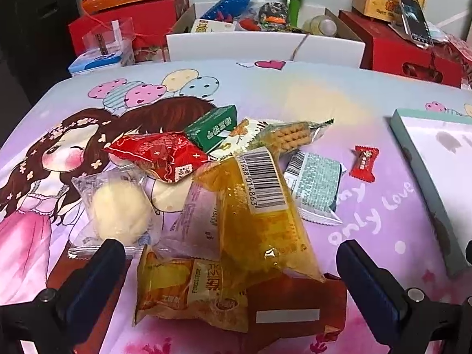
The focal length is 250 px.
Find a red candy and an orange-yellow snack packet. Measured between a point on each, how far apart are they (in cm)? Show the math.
Red candy: pixel (362, 170), depth: about 23.9 cm
Orange-yellow snack packet: pixel (263, 236), depth: about 13.7 cm
Difference in the image plane: about 12.8 cm
Depth difference = 23.9 - 13.7 = 10.2 cm
Distance = sqrt(difference in the image plane^2 + depth difference^2) = sqrt(12.8^2 + 10.2^2) = 16.4 cm
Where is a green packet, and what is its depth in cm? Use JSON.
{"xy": [206, 131], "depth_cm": 24.7}
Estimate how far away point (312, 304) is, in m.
0.141
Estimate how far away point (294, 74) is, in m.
0.379
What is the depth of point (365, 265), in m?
0.082
